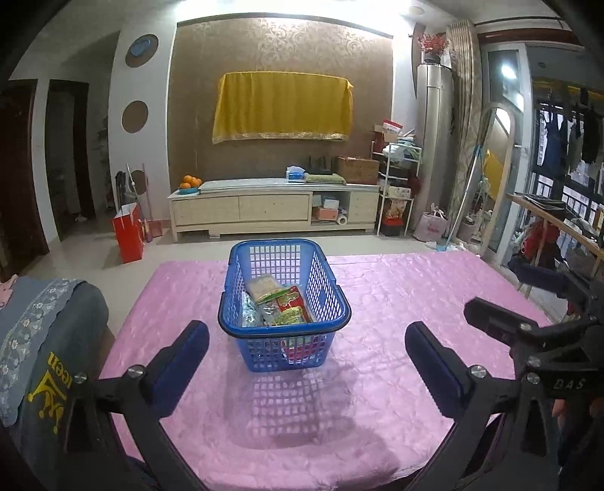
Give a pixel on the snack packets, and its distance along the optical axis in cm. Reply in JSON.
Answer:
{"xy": [277, 302], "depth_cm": 40.6}

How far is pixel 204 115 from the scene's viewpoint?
1.530m

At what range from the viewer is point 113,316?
880mm

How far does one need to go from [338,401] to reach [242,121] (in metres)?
1.874

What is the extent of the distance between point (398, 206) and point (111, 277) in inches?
89.90

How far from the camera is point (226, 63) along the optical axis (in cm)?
133.5

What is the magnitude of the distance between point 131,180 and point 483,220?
3.831m

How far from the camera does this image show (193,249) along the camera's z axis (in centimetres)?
155.6

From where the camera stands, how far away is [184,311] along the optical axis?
1.434 ft

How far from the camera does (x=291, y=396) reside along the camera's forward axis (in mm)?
298

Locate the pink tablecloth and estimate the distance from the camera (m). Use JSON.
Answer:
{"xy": [396, 302], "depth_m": 0.508}

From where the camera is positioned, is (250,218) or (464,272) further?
(250,218)

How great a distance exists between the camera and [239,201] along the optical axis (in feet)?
5.303

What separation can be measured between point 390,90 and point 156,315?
235.6 cm

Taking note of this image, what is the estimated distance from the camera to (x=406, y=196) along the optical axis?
5.838ft

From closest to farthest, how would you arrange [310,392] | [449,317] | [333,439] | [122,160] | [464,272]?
[333,439], [310,392], [449,317], [464,272], [122,160]

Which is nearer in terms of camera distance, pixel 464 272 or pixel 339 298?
pixel 339 298

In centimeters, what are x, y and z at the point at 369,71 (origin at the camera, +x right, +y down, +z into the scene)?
(57.2, -164.2, 154.4)

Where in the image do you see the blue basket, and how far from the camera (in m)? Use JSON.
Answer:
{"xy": [321, 298], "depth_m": 0.412}

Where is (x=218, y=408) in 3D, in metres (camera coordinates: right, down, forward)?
(-0.125, 0.224, 0.264)
